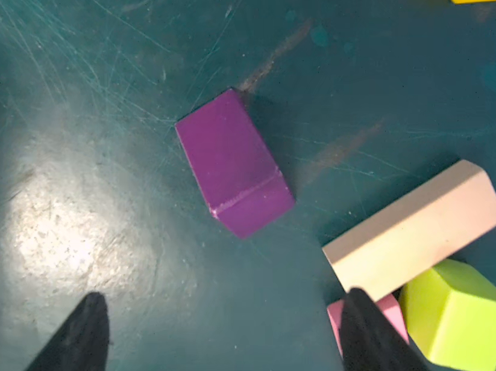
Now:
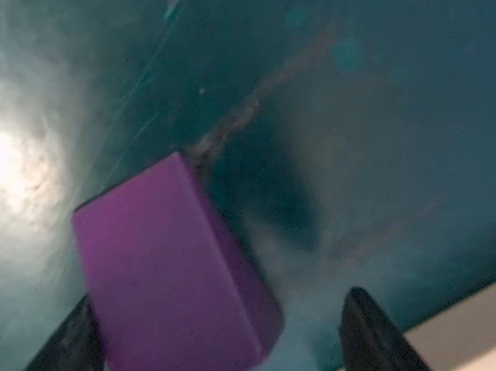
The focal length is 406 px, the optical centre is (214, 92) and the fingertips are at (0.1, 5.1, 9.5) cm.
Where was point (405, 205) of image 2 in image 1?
[362, 125]
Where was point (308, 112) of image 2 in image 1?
[301, 68]
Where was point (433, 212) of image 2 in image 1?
[379, 130]
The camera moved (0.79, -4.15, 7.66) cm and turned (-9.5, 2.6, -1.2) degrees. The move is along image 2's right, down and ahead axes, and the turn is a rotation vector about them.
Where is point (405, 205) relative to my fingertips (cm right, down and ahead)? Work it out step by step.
Match in image 1: (362, 125)
Lens distortion: small
Corrected for the turn = (362, 125) rotated by (9.5, -2.6, 1.2) degrees = (341, 60)
Parallax in y = 60 - 205 = -145 px
Pixels from centre = 60 - 92 = -32 px
Depth = (focal length * move down - pixels from centre * move ahead) / parallax = (406 * (-4.15) - (-32) * 7.66) / (-145) = (-1684.9 - (-245.12)) / (-145) = -1439.78 / (-145) = 9.9 cm
Right of the camera ~ 4.7 cm
Down from the camera ~ 2.6 cm
Offset = (right, down, depth) - fingertips = (4.7, 2.6, 9.9) - (0.1, 5.1, 9.5) = (4.6, -2.5, 0.4) cm
Between the fingers? no
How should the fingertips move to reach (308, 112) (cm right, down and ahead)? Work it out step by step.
Match in image 1: (301, 68)
Lens distortion: small
Corrected for the turn = (301, 68) rotated by (9.5, -2.6, 1.2) degrees = (285, 1)
Parallax in y = 1 - 112 = -111 px
Pixels from centre = 1 - 92 = -91 px
Depth = (focal length * move down - pixels from centre * move ahead) / parallax = (406 * (-4.15) - (-91) * 7.66) / (-111) = (-1684.9 - (-697.06)) / (-111) = -987.84 / (-111) = 8.9 cm
Right of the camera = (x - centre x) * depth / focal length = (308 - 214) * 8.9 / 406 = 2.1 cm
Down from the camera = (y - centre y) * depth / focal length = (112 - 92) * 8.9 / 406 = 0.4 cm
Offset = (right, down, depth) - fingertips = (2.1, 0.4, 8.9) - (0.1, 5.1, 9.5) = (2.0, -4.7, -0.6) cm
Between the fingers? no
